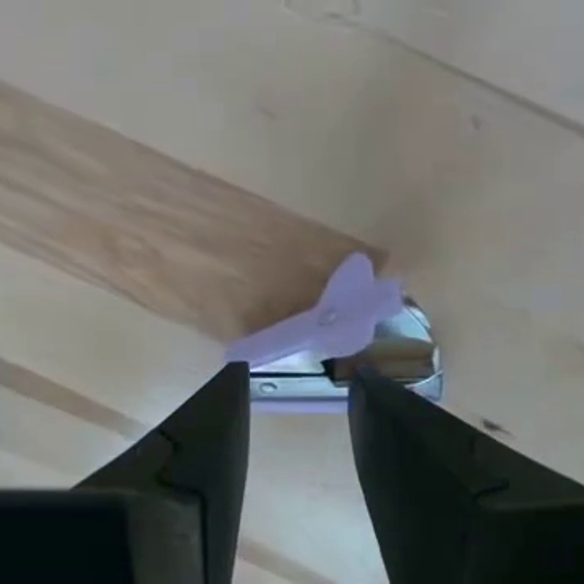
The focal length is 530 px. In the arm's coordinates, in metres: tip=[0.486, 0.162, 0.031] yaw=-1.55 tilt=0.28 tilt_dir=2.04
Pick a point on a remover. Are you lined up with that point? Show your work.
Remover: pixel (334, 339)
Going straight down, the gripper lands at: (316, 330)
Gap right in the picture ≈ 0.005 m
Gap up in the picture ≈ -0.001 m
Picture right, in the arm's axes = (cos(yaw), sin(yaw)) = (cos(-1.55), sin(-1.55)) = (0.021, -1.000)
Picture up, in the arm's axes = (-sin(yaw), cos(yaw)) = (1.000, 0.021)
Move = gap right · picture right + gap up · picture up = 0.005 · (0.021, -1.000) + (-0.001) · (1.000, 0.021) = (-0.001, -0.005) m
Target = tip + move = (0.486, 0.162) + (-0.001, -0.005) = (0.485, 0.157) m
Distance to move = √((-0.001)² + (-0.005)²) = 0.005 m
Lined up (within 0.02 m)? 0.005 < 0.02, so yes
